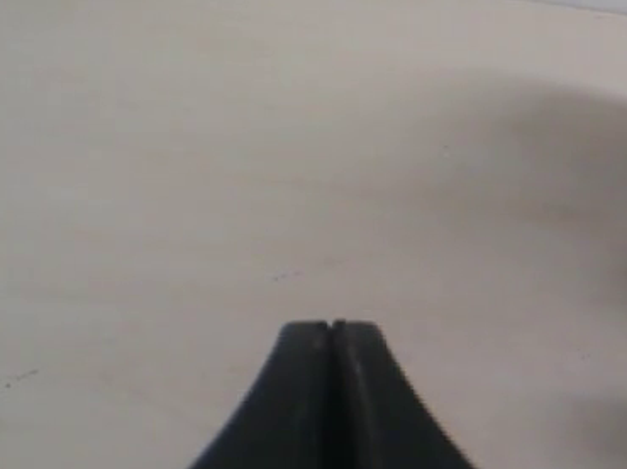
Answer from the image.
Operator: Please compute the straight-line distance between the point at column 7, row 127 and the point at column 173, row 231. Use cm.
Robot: Looks like 12.3 centimeters.
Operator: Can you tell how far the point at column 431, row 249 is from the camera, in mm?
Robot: Its depth is about 415 millimeters.
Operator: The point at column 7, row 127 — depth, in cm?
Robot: The camera is 45.4 centimeters from the point at column 7, row 127.
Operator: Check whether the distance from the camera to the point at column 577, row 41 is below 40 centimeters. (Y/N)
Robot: N
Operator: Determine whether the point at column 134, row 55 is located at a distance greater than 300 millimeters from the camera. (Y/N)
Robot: Y
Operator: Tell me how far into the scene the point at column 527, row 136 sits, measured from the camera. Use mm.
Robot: Around 506 millimeters.
